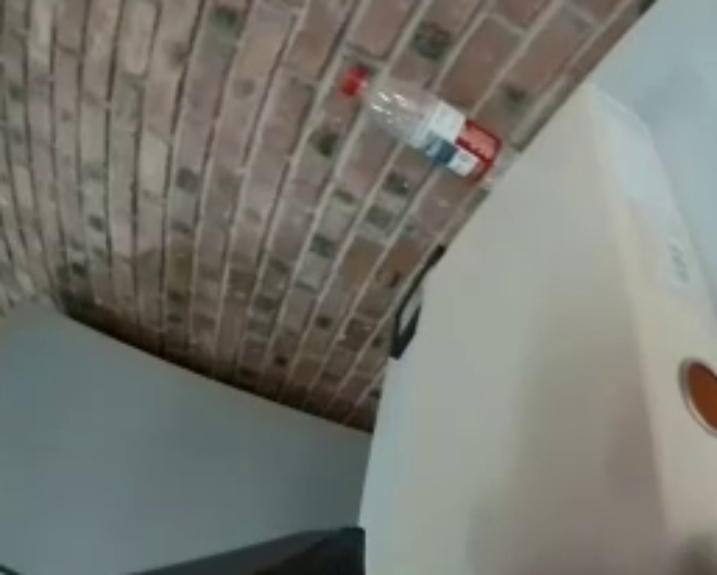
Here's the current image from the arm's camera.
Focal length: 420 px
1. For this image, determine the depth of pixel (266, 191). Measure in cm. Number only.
68.2
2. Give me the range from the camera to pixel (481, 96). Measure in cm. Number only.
49.2
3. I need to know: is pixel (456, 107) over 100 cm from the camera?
No.
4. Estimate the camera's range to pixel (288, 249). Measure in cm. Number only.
75.4
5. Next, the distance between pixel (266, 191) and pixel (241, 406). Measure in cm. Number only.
49.1
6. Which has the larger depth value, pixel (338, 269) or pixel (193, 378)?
pixel (193, 378)
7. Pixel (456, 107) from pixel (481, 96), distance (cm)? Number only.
3.5
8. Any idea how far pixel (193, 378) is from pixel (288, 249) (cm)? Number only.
40.3
